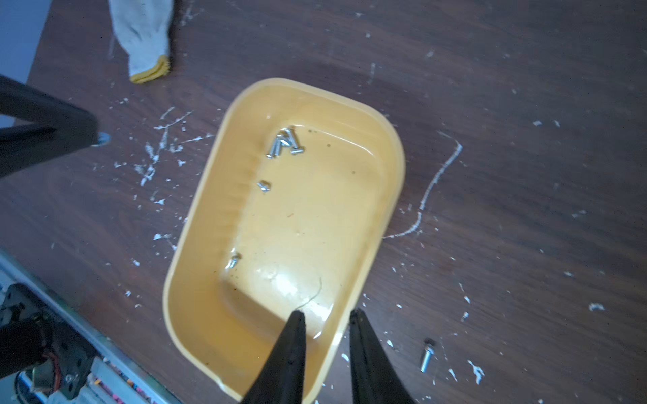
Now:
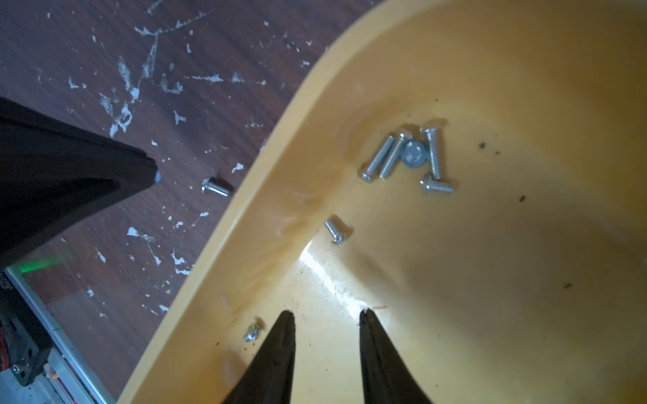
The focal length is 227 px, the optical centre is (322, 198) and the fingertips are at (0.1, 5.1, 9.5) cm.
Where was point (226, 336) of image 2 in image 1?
[219, 267]
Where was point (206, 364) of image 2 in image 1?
[209, 286]
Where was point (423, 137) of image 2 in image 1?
[286, 134]
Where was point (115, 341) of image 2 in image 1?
[148, 321]
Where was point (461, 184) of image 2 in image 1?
[306, 147]
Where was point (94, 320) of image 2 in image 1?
[131, 313]
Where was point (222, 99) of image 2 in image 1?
[203, 147]
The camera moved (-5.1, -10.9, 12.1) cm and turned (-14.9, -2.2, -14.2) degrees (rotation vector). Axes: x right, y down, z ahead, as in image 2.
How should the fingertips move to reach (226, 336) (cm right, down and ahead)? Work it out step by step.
In image 1: (219, 267)
Lens distortion: small
Corrected for the turn = (219, 267) rotated by (14.9, 2.2, 14.2) degrees = (226, 181)
Parallax in y = 181 − 336 = -155 px
Pixels from centre = 181 − 198 = -17 px
Depth = (focal length × move down − pixels from centre × move ahead) ÷ parallax = (227 × (-10.9) − (-17) × 12.1) ÷ (-155) = (-2474.3 − (-205.7)) ÷ (-155) = -2268.6 ÷ (-155) = 14.6 cm
Right of the camera ≈ -6.2 cm
Down from the camera ≈ 8.3 cm
From the fingertips = (right, down, depth) − fingertips = (-6.2, 8.3, 14.6) − (0.1, 5.1, 9.5) = (-6.3, 3.2, 5.1) cm
Between the fingers? no
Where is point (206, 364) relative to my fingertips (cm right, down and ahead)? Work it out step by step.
In image 1: (209, 286)
Lens distortion: small
Corrected for the turn = (209, 286) rotated by (14.9, 2.2, 14.2) degrees = (215, 196)
Parallax in y = 196 − 364 = -168 px
Pixels from centre = 196 − 198 = -2 px
Depth = (focal length × move down − pixels from centre × move ahead) ÷ parallax = (227 × (-10.9) − (-2) × 12.1) ÷ (-168) = (-2474.3 − (-24.2)) ÷ (-168) = -2450.1 ÷ (-168) = 14.6 cm
Right of the camera ≈ -7.5 cm
Down from the camera ≈ 10.0 cm
From the fingertips = (right, down, depth) − fingertips = (-7.5, 10.0, 14.6) − (0.1, 5.1, 9.5) = (-7.6, 4.9, 5.1) cm
Between the fingers? no
